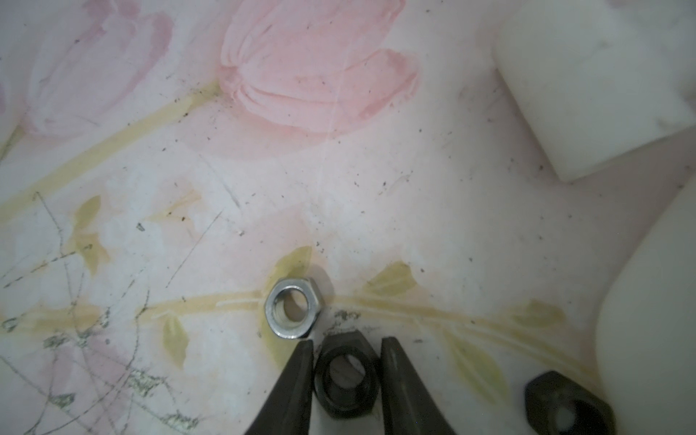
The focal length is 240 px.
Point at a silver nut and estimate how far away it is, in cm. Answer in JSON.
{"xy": [288, 328], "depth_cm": 9.8}
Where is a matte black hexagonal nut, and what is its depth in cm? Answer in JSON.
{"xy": [564, 410], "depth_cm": 8.5}
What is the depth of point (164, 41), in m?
0.144
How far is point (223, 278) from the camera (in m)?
0.111
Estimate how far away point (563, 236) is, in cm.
9.8
